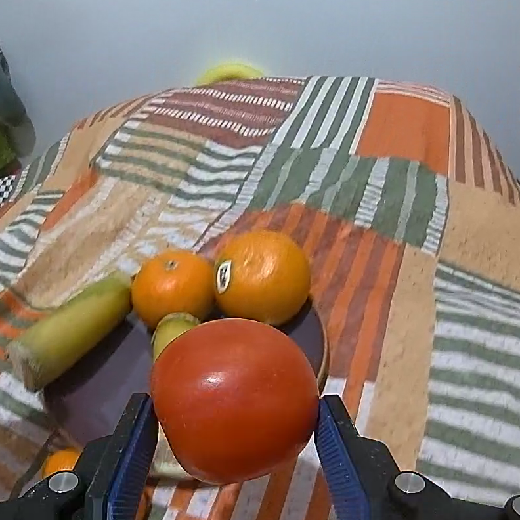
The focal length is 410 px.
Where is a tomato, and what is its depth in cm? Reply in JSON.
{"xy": [235, 392], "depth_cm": 9.9}
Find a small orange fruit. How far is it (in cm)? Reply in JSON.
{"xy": [260, 267], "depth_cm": 25.8}
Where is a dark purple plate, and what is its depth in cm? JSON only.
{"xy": [85, 400], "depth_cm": 25.4}
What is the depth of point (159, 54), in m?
1.13
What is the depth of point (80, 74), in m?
1.23
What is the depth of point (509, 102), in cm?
93.5
